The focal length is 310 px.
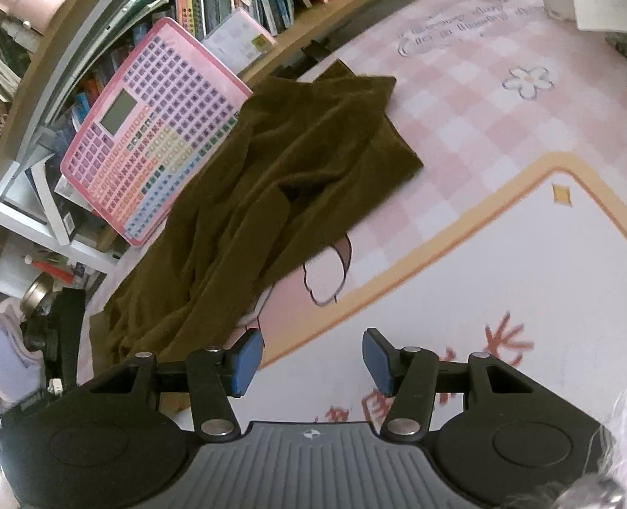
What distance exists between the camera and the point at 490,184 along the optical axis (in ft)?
0.55

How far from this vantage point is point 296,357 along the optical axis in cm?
20.7

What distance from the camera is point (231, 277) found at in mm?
245

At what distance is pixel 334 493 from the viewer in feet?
0.13

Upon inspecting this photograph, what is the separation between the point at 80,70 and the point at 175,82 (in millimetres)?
157

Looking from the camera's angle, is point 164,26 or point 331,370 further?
point 164,26

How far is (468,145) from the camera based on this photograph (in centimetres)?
18.9

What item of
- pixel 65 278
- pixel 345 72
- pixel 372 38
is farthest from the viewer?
pixel 65 278

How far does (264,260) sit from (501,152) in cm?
18.9

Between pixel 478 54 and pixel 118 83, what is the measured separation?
45.6cm

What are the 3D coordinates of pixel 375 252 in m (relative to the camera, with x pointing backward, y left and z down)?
(-0.202, -0.040, -0.001)

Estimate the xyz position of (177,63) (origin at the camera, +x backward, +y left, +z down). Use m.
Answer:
(-0.345, 0.184, -0.262)

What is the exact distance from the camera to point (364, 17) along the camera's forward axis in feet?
1.27

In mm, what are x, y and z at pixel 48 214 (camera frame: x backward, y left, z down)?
(-413, 468, -74)

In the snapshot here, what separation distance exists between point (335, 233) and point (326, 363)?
90 mm

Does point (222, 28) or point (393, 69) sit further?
point (222, 28)

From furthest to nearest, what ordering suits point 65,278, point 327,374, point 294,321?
point 65,278 > point 294,321 > point 327,374

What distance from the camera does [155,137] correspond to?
1.285 ft

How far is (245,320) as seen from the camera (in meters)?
0.25

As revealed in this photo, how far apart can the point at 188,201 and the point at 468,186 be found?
9.62 inches

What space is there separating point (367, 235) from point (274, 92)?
197 millimetres

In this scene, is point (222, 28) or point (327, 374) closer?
point (327, 374)

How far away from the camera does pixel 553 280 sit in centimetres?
12.8
